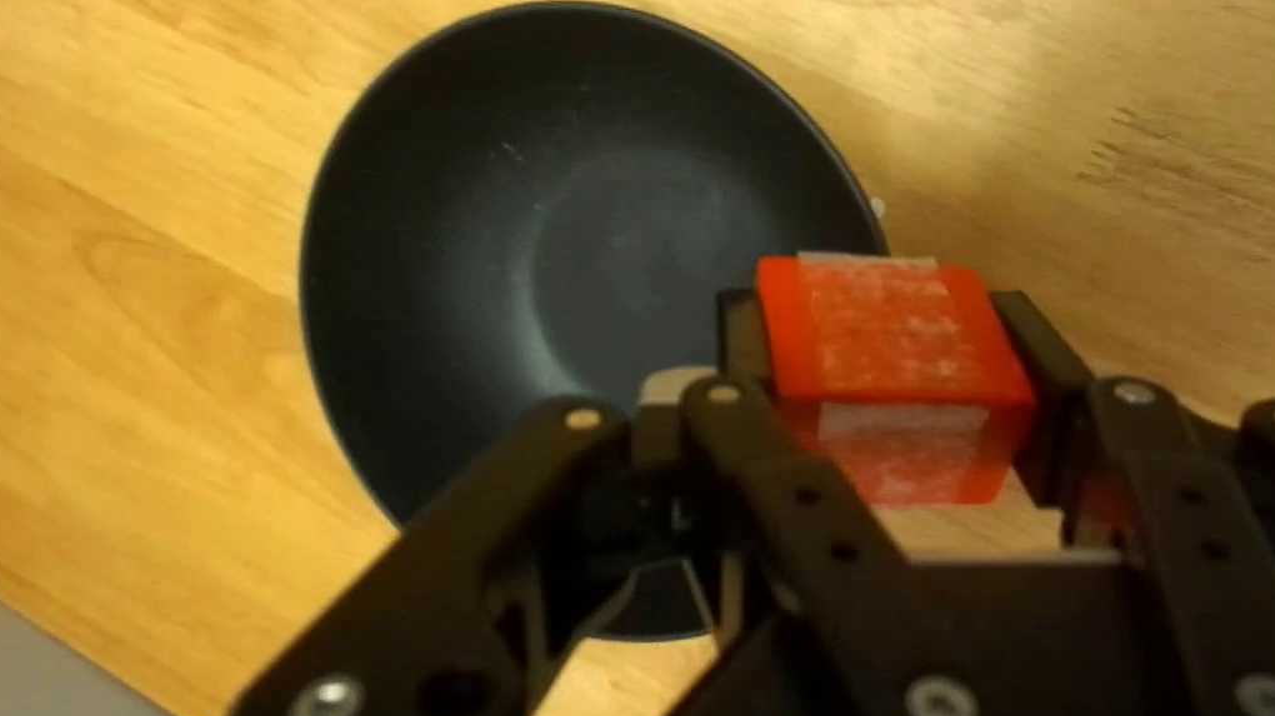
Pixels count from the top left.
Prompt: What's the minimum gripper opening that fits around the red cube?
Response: I'd say 4.1 cm.

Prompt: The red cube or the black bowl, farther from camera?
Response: Probably the black bowl.

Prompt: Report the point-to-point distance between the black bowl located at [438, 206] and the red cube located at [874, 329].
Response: Roughly 18.1 cm in a straight line.

